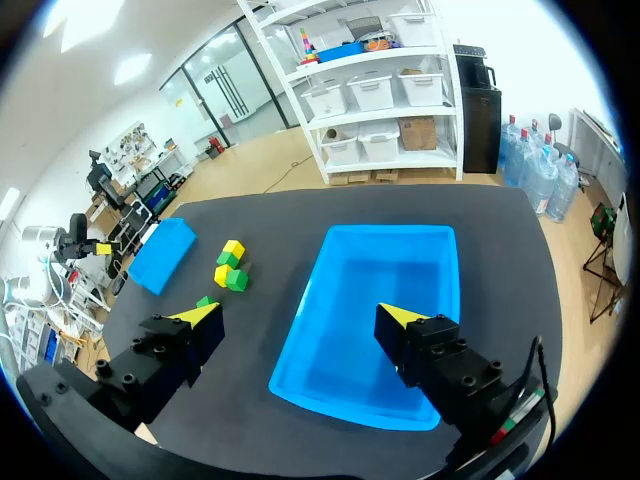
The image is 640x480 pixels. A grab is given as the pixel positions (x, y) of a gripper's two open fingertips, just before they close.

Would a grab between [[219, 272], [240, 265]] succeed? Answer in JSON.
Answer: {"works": true}

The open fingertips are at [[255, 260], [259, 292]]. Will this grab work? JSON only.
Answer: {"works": false, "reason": "misses"}

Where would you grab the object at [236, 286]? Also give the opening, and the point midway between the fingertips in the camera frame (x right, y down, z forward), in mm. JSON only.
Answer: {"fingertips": [[243, 266], [244, 298]], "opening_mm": 77, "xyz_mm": [-118, 91, 380]}

